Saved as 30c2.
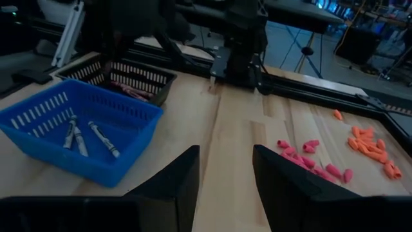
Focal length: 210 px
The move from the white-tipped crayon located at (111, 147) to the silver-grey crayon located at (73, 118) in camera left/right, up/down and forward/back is 6.9 cm to the left, 3.7 cm up and 2.9 cm forward.
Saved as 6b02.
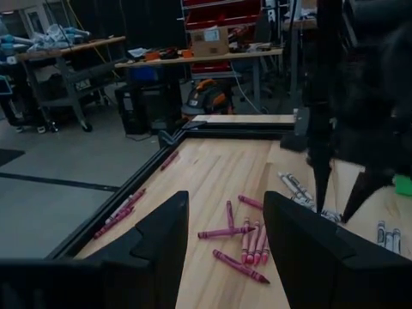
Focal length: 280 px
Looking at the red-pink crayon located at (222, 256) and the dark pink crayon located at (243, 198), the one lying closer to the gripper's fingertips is the red-pink crayon.
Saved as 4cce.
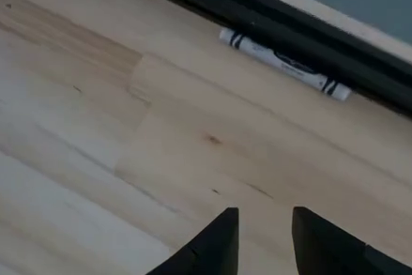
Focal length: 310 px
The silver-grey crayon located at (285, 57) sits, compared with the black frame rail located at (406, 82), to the left in the photo.
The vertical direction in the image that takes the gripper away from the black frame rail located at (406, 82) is down.
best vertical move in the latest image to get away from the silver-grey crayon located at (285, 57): down
